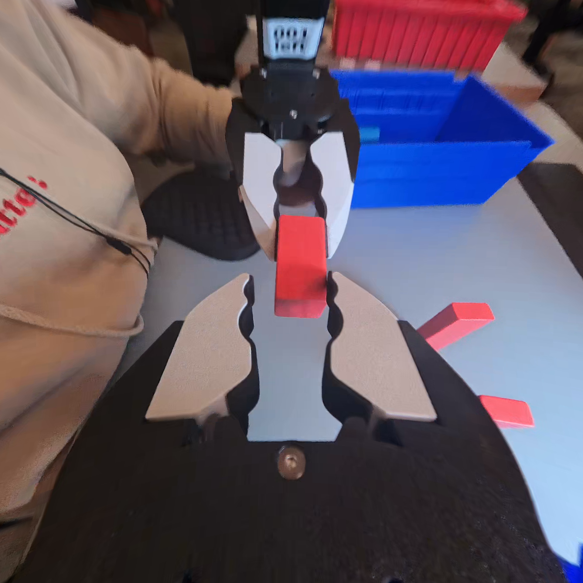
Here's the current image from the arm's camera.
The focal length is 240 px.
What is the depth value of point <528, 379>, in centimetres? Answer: About 25 centimetres from the camera.
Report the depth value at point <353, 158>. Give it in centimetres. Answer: Its depth is about 18 centimetres.
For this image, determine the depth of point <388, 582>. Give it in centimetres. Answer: Around 4 centimetres.
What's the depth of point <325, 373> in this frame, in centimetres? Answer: Point <325, 373> sits about 7 centimetres away.
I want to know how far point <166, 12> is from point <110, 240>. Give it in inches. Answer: Approximately 188 inches.
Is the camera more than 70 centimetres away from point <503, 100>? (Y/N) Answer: N.
